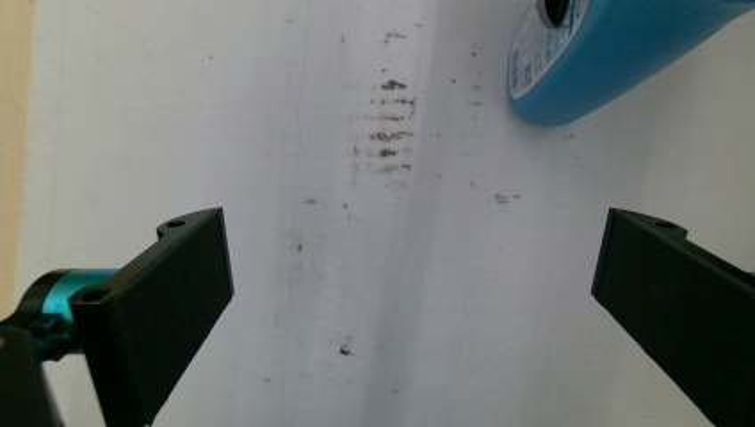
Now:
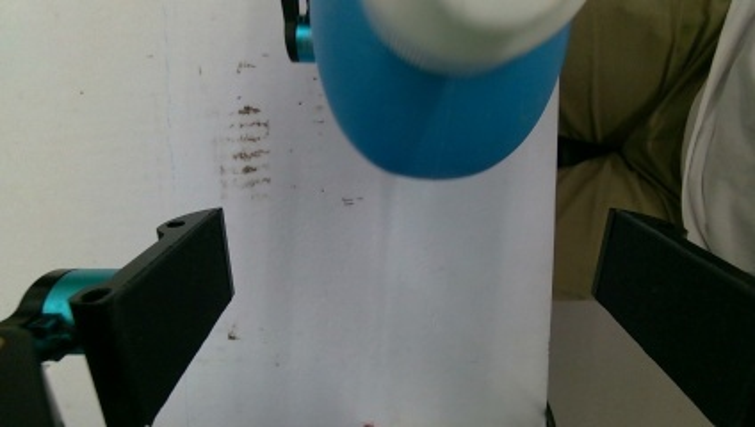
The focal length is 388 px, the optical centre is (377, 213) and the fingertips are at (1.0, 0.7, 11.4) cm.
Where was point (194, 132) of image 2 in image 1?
[329, 106]
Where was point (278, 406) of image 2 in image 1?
out of view
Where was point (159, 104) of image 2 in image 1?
[292, 73]
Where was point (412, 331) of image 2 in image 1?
[568, 367]
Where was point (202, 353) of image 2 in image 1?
[306, 367]
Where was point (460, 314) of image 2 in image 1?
[632, 350]
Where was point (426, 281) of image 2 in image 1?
[591, 305]
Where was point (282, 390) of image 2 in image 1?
[397, 422]
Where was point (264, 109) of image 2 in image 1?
[411, 85]
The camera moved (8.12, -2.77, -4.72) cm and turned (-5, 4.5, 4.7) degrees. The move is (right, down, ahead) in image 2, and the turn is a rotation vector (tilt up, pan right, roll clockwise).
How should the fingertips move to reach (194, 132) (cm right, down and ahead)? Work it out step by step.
Match in image 1: (329, 106)
Lens distortion: small
Without the rotation = (329, 106) rotated by (5, -4.5, -4.7) degrees = (285, 73)
Shift in x = 285 − 194 = 91 px
Pixels from centre = 285 − 377 = -92 px
Depth = (focal length × move right − pixels from centre × move ahead) / shift = (388 × 8.12 − (-92) × (-4.72)) / 91 = (3150.56 − 434.24) / 91 = 2716.32 / 91 = 29.8 cm
Right of the camera = (x − centre x) × depth / focal length = (194 − 377) × 29.8 / 388 = -14.1 cm
Down from the camera = (y − centre y) × depth / focal length = (132 − 213) × 29.8 / 388 = -6.2 cm
Offset = (right, down, depth) − fingertips = (-14.1, -6.2, 29.8) − (1.0, 0.7, 11.4) = (-15.1, -6.9, 18.4) cm
Would closing now pinch that exact spot? no
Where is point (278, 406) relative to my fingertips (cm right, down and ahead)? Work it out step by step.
Match in image 1: out of view, so can't triangulate
Depth ≈ 31.5 cm
Right of the camera = (x − centre x) × depth / focal length = (278 − 377) × 31.5 / 388 = -8.0 cm
Down from the camera = (y − centre y) × depth / focal length = (406 − 213) × 31.5 / 388 = 15.7 cm
Offset = (right, down, depth) − fingertips = (-8.0, 15.7, 31.5) − (1.0, 0.7, 11.4) = (-9.0, 15.0, 20.1) cm
Would closing now pinch that exact spot? no
